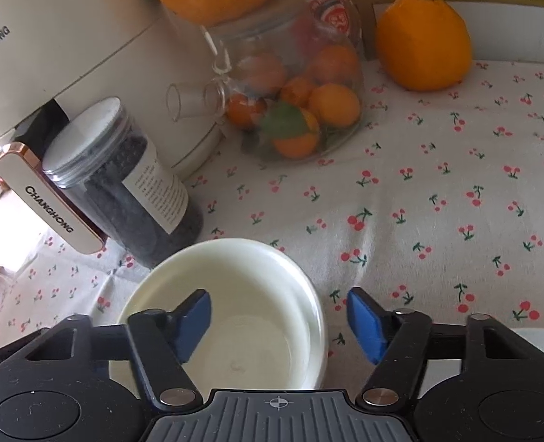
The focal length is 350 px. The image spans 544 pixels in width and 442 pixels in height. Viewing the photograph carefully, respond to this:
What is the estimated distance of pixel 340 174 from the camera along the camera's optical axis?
25.3cm

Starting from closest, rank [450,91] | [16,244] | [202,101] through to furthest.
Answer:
1. [202,101]
2. [450,91]
3. [16,244]

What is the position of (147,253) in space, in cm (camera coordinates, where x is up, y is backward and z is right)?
(-2.5, -24.8, -9.3)

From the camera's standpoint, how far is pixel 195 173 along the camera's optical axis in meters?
0.32

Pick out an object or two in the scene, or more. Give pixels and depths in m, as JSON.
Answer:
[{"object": "cherry-print tablecloth", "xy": [487, 188], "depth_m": 0.207}]

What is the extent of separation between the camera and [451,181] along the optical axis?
0.22 m

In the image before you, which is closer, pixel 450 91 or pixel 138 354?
pixel 138 354

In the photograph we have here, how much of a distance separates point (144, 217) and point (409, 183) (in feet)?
0.61

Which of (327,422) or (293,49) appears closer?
(327,422)

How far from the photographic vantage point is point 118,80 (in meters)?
0.22

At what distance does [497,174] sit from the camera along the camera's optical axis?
8.29 inches

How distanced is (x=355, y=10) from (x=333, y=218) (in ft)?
0.71

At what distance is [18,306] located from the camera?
0.971 ft

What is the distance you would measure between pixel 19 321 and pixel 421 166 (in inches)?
15.88

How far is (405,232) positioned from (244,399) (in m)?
0.18

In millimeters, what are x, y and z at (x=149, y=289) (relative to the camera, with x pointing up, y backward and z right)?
(-34, -164, -61)

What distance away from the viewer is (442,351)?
79mm

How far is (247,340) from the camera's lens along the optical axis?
172mm
